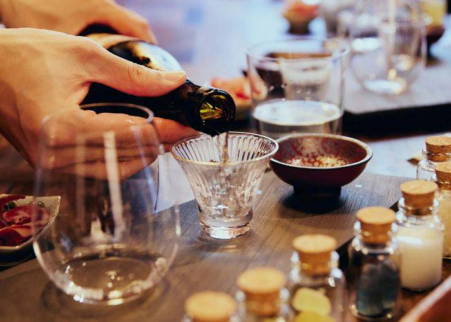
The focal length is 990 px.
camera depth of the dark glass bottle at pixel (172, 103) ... 26.6 inches
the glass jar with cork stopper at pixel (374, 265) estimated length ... 2.5 inches
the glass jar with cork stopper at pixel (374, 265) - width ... 1.1 inches
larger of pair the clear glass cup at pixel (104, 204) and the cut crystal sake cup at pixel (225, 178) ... The clear glass cup
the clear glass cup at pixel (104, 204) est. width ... 3.1 inches
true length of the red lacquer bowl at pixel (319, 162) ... 2.7 inches
